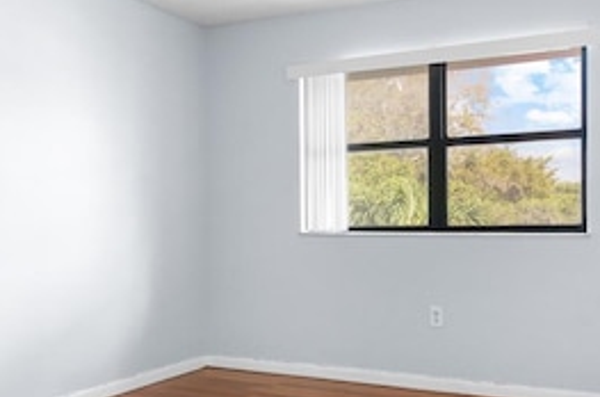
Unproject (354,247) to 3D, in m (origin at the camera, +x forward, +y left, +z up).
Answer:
(4.35, -0.34, -0.31)

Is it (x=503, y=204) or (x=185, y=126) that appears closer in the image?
(x=503, y=204)

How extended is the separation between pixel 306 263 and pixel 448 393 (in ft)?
3.88

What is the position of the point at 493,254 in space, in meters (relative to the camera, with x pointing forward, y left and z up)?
(3.92, -1.08, -0.32)

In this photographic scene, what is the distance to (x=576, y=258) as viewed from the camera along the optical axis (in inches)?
146

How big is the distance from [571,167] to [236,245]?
218cm

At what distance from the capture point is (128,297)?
13.9ft

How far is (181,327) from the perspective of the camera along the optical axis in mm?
4645

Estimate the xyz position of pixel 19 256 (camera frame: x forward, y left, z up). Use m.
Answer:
(3.56, 1.38, -0.29)

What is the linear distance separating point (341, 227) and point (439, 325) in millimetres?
881

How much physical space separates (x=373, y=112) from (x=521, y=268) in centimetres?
134

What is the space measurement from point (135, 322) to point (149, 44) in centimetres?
170

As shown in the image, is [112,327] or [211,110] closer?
[112,327]

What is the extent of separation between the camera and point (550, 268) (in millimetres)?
3768

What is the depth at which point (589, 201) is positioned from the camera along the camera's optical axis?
12.1 ft

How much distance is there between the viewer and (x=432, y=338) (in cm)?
408

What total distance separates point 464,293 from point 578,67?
4.54 ft

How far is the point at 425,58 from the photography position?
412 cm

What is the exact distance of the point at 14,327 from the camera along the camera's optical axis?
3513mm

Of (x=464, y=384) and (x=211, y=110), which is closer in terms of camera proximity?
(x=464, y=384)

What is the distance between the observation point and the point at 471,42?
400 cm
